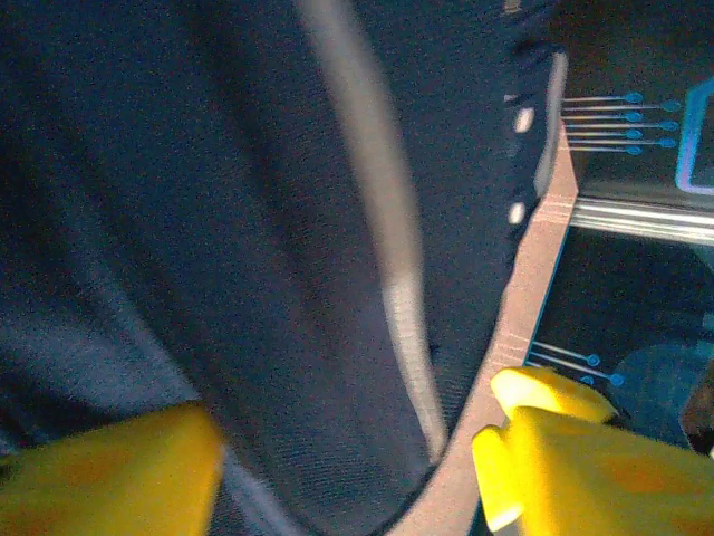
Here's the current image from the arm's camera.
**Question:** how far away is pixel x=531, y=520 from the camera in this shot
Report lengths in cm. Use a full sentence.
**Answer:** Pixel x=531, y=520 appears at a camera distance of 8.3 centimeters.

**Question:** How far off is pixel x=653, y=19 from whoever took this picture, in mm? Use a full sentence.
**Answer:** The camera is separated from pixel x=653, y=19 by 420 millimeters.

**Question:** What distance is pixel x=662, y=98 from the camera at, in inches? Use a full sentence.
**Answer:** Measured from the camera, pixel x=662, y=98 is 19.9 inches away.

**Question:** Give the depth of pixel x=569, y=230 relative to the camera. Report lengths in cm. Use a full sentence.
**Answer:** Pixel x=569, y=230 lies at roughly 81.3 centimeters from the camera.

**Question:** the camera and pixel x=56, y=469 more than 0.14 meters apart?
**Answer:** no

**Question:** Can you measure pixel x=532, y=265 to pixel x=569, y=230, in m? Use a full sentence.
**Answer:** In the real scene, pixel x=532, y=265 and pixel x=569, y=230 are separated by 0.239 meters, point to point.

